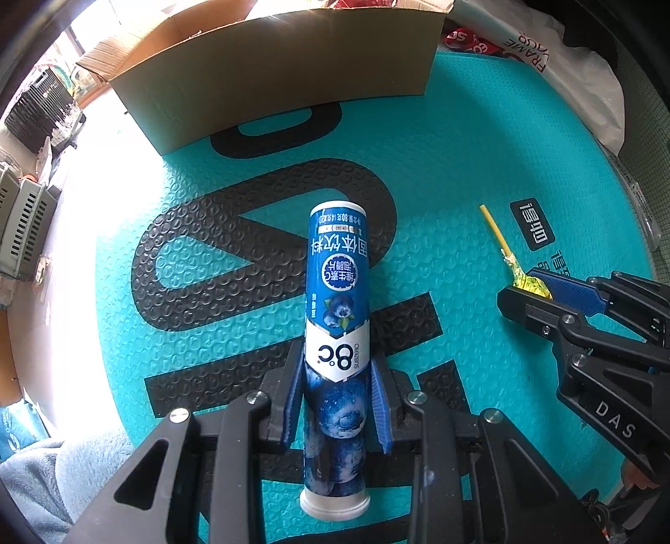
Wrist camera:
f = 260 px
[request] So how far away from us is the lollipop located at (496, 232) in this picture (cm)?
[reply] 11.4 cm
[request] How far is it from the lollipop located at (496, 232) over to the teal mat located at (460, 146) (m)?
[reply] 0.063 m
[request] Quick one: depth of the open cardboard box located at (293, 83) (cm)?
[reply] 13.3 cm
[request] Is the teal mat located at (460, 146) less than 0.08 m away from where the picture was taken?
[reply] no
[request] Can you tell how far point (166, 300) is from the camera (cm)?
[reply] 11.5 cm
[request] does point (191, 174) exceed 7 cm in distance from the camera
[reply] yes
